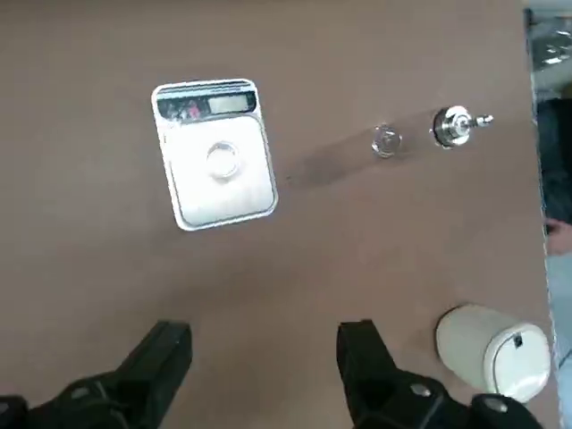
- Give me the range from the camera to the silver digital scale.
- 487mm
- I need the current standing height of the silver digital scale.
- 31mm
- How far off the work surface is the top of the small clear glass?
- 33mm
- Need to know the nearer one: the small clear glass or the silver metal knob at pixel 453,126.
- the silver metal knob
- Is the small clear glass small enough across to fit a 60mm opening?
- yes
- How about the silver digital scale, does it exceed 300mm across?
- no
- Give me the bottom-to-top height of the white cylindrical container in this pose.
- 140mm
